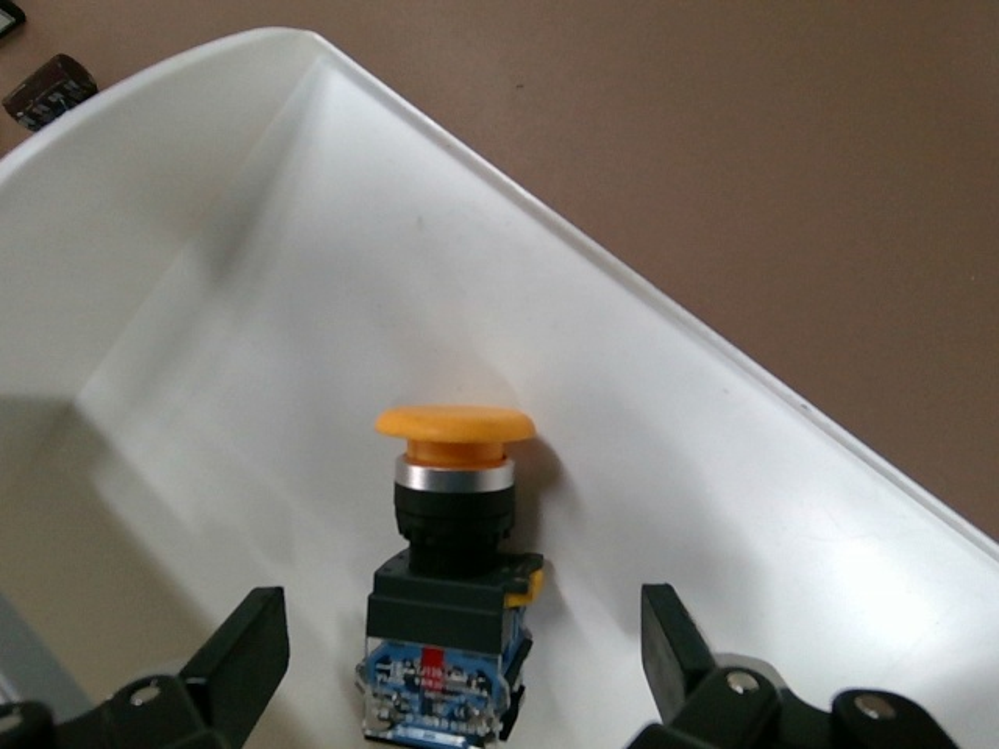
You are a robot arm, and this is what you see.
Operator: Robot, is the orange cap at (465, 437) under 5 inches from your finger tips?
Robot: yes
